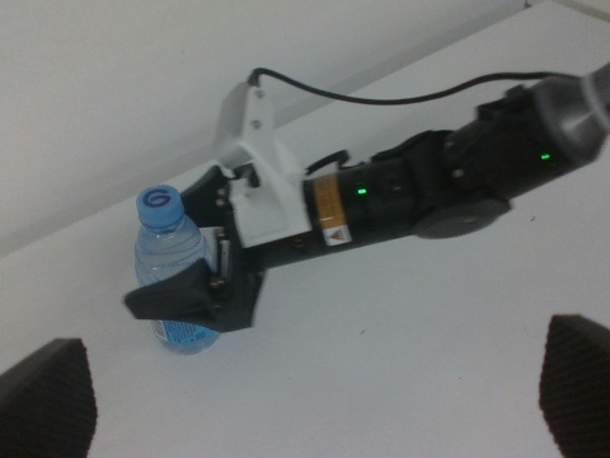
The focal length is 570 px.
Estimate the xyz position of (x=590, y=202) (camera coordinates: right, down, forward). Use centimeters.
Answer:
(29.2, -2.7, 59.6)

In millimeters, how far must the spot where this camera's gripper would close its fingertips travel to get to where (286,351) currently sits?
381

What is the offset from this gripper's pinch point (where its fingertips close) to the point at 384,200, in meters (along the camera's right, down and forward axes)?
(0.049, -0.048, 0.251)

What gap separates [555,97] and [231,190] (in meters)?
0.206

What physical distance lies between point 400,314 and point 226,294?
0.189m

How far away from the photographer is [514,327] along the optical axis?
50.1cm

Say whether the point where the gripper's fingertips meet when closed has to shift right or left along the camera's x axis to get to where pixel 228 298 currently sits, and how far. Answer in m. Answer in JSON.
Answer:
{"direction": "left", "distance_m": 0.054}

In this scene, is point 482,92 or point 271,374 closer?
point 271,374

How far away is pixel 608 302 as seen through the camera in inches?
20.27

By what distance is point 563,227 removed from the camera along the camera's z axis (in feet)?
1.886

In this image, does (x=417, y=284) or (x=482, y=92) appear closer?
(x=417, y=284)

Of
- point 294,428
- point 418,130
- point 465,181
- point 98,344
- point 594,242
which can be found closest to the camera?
point 465,181

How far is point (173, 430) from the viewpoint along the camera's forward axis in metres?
0.448

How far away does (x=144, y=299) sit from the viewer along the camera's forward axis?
39.9 cm

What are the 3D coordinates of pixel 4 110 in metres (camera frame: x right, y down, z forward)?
(-0.285, -0.113, 0.546)

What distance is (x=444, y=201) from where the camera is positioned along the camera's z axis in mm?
355

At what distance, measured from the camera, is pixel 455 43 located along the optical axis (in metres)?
0.800

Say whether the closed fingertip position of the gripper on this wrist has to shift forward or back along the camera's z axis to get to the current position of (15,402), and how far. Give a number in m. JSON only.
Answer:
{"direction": "back", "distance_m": 0.029}

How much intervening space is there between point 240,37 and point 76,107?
19.8 centimetres

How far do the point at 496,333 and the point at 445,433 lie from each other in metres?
0.103

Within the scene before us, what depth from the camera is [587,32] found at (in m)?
0.807

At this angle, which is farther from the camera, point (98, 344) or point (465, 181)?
point (98, 344)

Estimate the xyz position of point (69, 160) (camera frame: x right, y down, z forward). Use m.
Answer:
(-0.253, -0.073, 0.618)

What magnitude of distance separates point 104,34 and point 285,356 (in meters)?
0.355

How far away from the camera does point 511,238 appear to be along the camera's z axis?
22.39 inches

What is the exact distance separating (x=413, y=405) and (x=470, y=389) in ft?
0.159

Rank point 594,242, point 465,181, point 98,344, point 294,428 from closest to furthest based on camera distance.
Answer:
point 465,181
point 294,428
point 98,344
point 594,242
